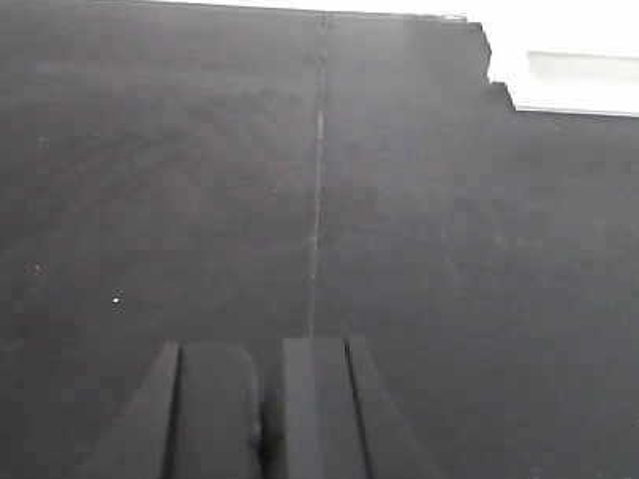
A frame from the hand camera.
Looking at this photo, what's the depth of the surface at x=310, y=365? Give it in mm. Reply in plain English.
Its depth is about 102 mm.

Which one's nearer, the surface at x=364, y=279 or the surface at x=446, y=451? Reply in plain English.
The surface at x=446, y=451, it seems.

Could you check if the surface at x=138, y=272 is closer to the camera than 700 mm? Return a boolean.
true

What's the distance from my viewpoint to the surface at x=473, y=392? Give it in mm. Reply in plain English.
The surface at x=473, y=392 sits about 334 mm away.

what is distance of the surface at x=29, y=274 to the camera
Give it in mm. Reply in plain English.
The depth is 376 mm.

